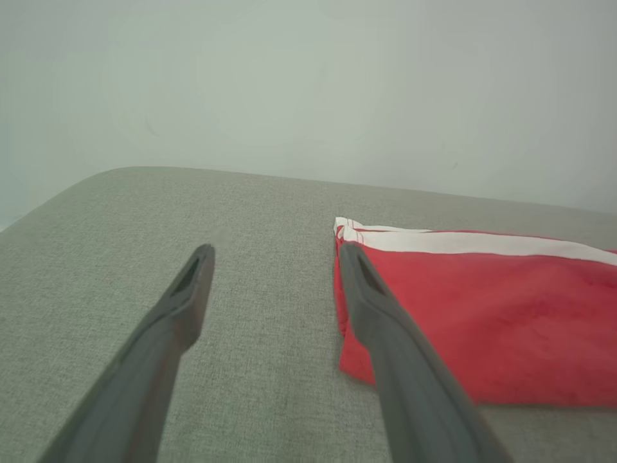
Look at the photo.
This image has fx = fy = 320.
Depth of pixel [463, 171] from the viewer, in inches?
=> About 25.5 in from the camera.
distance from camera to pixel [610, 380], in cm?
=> Roughly 19.6 cm.
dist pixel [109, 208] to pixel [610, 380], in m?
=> The distance is about 0.458 m.
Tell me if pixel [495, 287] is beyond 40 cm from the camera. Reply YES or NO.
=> NO
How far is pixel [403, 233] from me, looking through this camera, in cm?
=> 31.8 cm, roughly.
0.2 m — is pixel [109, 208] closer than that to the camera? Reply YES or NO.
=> NO
